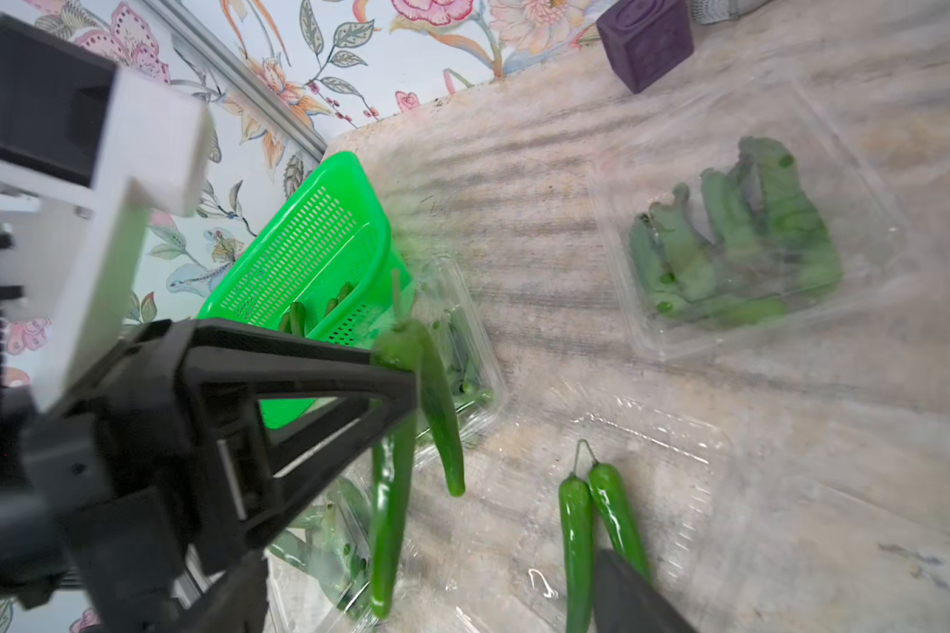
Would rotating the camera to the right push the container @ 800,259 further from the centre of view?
no
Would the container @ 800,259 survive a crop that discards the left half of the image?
yes
